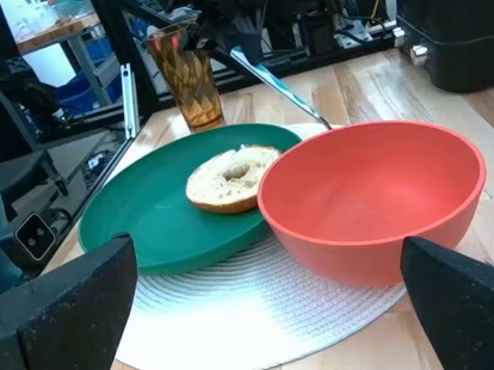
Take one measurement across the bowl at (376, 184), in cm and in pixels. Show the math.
Actual size: about 14.6 cm
Opposite edges: (289, 251), (465, 139)
Size in the image = sqrt((465 - 289)^2 + (251 - 139)^2) = 209 px
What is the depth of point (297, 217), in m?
0.31
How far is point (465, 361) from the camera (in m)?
0.08
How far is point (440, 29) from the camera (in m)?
0.45
